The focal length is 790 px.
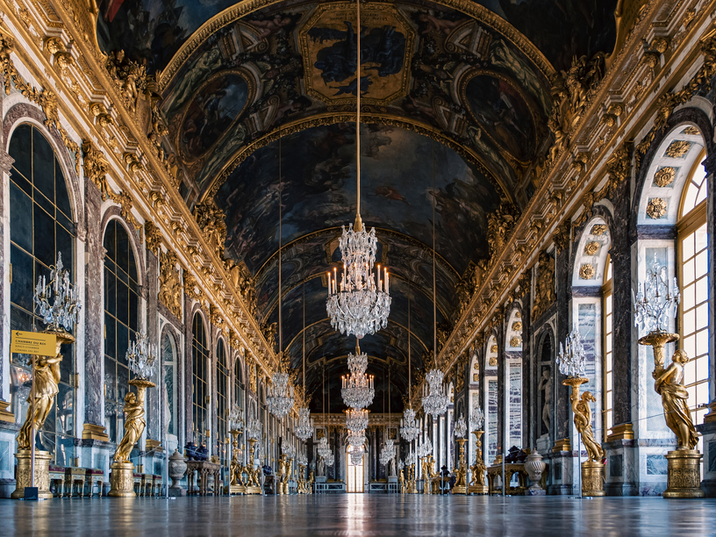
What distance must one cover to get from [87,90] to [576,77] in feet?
28.4

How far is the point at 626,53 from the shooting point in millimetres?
12051

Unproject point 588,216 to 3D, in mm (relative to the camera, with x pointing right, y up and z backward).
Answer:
(4313, 978, -14818)

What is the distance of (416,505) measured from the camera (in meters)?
7.64

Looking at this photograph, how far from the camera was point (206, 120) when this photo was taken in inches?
745

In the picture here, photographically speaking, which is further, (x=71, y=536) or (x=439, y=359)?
(x=439, y=359)

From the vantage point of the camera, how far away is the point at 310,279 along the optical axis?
36142mm

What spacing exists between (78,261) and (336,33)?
9135mm

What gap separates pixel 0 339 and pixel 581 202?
10808mm

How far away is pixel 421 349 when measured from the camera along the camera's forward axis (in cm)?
4515

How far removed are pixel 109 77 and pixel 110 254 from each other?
3151 millimetres

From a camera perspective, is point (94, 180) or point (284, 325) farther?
point (284, 325)

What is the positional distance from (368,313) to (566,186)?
6596 millimetres

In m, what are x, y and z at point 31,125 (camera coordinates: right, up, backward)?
(-4.37, 1.91, -10.53)

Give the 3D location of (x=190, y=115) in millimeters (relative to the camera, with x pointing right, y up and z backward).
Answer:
(-3824, 3502, -18037)

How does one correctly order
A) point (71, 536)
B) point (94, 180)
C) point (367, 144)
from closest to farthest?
point (71, 536) < point (94, 180) < point (367, 144)

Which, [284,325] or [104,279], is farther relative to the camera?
[284,325]

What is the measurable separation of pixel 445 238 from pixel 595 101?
601 inches

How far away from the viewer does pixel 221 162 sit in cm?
2115

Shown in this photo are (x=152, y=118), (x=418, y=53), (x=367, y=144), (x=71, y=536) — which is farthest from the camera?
(x=367, y=144)

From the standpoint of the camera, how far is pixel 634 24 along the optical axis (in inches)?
473

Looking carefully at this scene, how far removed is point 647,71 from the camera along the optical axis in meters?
11.9

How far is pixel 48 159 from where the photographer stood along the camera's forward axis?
11182 mm
